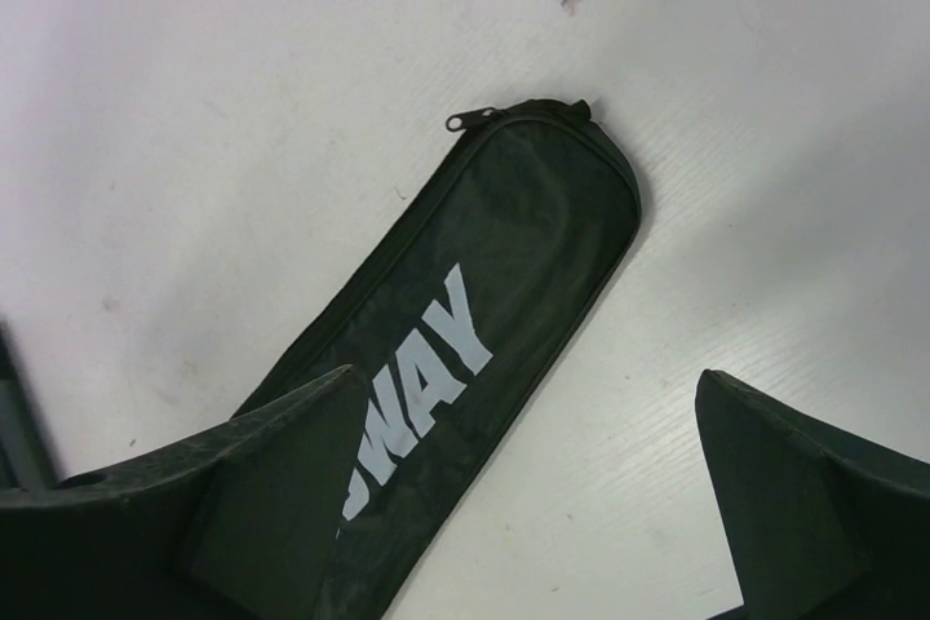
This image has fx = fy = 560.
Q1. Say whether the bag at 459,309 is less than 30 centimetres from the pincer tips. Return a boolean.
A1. True

